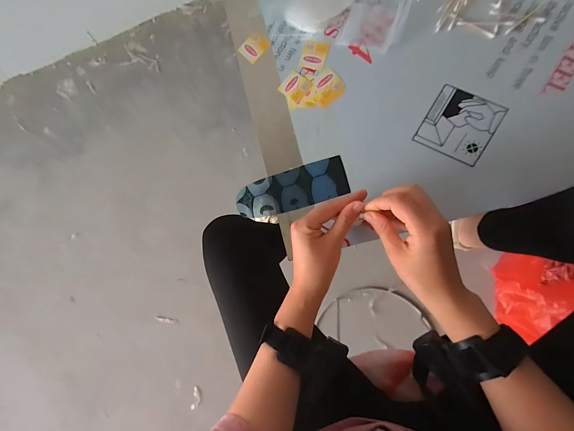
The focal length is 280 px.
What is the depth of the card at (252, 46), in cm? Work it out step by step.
Edges: (264, 37), (244, 57)
Real span ≈ 4.7 cm
Span in the image = sqrt((264 - 244)^2 + (57 - 37)^2) = 28 px
Depth = focal length * real span / span in the image = 280 * 4.7 / 28 = 47.0 cm
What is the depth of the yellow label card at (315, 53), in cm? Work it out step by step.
Edges: (318, 41), (310, 68)
Real span ≈ 4.4 cm
Span in the image = sqrt((318 - 310)^2 + (68 - 41)^2) = 28 px
Depth = focal length * real span / span in the image = 280 * 4.4 / 28 = 44.0 cm
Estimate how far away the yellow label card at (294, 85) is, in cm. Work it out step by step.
Edges: (305, 76), (287, 100)
Real span ≈ 4.6 cm
Span in the image = sqrt((305 - 287)^2 + (100 - 76)^2) = 30 px
Depth = focal length * real span / span in the image = 280 * 4.6 / 30 = 42.9 cm
